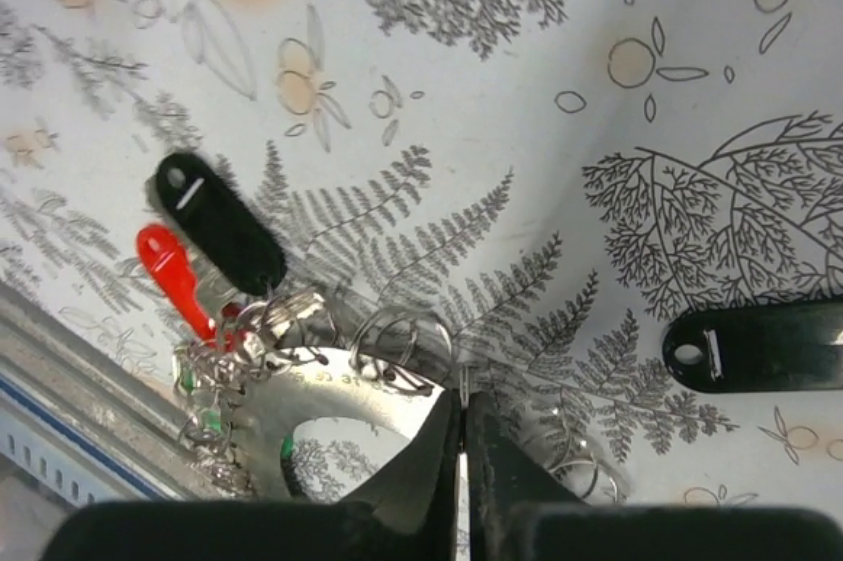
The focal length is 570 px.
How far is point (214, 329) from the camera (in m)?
0.192
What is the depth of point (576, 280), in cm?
13.8
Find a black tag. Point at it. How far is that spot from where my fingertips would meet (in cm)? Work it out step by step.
Where the fingertips would meet: at (466, 400), depth ≈ 14.9 cm
Black tag: at (208, 210), depth ≈ 16.7 cm
Forward = object depth - fingertip depth = 16.7 - 14.9 = 1.8 cm
Right of the fingertips ≈ -7.7 cm
Down from the fingertips ≈ -5.4 cm
Total distance = √(forward² + right² + down²) = √(1.8² + (-7.7)² + (-5.4)²) = 9.6 cm
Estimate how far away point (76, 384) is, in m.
0.254
